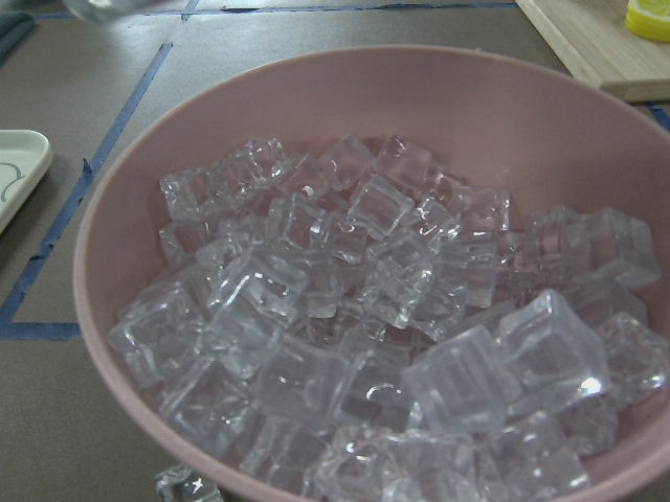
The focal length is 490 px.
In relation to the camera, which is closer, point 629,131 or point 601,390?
point 601,390

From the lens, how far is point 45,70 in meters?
0.44

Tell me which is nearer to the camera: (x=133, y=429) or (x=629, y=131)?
(x=629, y=131)

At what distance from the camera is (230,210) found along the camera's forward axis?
0.21 metres

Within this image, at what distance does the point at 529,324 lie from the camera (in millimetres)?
140

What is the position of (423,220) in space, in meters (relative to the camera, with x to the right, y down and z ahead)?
(0.039, -0.015, 0.216)

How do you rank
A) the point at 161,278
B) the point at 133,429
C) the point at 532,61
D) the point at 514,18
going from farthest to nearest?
the point at 514,18
the point at 532,61
the point at 133,429
the point at 161,278

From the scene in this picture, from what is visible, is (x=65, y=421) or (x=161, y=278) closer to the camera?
(x=161, y=278)

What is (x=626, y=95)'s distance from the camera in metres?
0.36

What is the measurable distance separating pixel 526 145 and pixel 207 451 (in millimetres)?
178

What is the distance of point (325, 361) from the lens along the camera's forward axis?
0.14 m

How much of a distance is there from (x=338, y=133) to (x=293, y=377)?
0.437 ft

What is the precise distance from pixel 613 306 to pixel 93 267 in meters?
0.17

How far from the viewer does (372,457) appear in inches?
4.94

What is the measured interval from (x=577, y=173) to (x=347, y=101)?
106 millimetres

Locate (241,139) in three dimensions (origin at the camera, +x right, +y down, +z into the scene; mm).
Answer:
(-42, -51, 218)

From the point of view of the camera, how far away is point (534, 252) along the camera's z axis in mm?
197

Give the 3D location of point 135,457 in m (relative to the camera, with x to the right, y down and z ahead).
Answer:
(-0.082, 0.083, 0.198)

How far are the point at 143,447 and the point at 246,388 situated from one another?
0.305 feet

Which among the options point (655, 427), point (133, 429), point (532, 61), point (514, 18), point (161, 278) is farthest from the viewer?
point (514, 18)

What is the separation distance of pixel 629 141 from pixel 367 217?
0.341 feet

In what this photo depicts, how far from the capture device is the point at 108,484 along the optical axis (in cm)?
19.1

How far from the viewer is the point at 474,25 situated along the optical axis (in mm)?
459
